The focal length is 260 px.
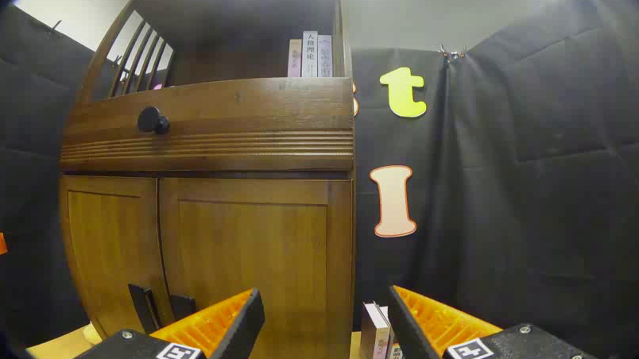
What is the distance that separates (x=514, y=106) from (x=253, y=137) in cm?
82.9

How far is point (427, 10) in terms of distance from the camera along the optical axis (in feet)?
3.27

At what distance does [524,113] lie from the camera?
1.929 ft

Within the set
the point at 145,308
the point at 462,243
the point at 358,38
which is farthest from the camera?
the point at 358,38

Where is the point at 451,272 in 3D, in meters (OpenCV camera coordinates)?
(0.470, 0.382, 0.769)

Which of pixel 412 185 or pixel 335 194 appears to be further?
pixel 412 185

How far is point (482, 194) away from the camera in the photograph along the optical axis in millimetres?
724

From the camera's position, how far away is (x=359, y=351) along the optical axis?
0.63 metres

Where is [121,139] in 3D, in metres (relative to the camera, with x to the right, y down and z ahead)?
(-0.322, -0.073, 0.318)

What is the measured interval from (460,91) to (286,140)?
0.94m

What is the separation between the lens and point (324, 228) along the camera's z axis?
318 mm

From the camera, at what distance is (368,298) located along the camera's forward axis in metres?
0.91

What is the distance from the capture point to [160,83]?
720 mm

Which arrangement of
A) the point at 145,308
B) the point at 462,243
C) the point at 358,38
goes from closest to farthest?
the point at 145,308 < the point at 462,243 < the point at 358,38

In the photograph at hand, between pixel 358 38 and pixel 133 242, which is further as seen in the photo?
pixel 358 38

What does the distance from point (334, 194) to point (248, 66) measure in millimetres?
603

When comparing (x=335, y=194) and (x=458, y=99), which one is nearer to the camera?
(x=335, y=194)

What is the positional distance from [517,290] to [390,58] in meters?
1.14

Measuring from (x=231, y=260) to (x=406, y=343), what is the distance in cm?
27.7

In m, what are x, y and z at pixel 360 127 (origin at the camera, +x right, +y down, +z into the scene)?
(0.162, -0.234, 0.980)

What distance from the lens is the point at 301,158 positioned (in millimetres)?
312

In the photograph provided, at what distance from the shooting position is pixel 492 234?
650mm

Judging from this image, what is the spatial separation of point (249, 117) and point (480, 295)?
845 millimetres
